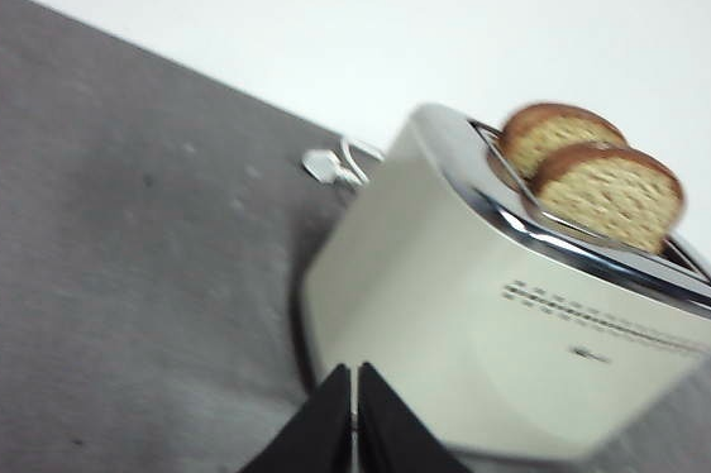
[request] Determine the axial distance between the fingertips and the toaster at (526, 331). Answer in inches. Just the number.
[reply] 6.9
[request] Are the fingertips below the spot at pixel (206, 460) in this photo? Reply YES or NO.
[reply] NO
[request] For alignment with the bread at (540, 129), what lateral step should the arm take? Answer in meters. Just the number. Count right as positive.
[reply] +0.117
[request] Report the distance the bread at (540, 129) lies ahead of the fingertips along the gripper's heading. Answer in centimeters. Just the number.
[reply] 26.3
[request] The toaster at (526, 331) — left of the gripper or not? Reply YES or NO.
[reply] NO
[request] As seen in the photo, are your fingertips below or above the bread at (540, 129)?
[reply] below
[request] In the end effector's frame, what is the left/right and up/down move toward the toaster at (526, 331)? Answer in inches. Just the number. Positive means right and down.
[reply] (+3.7, +3.4)
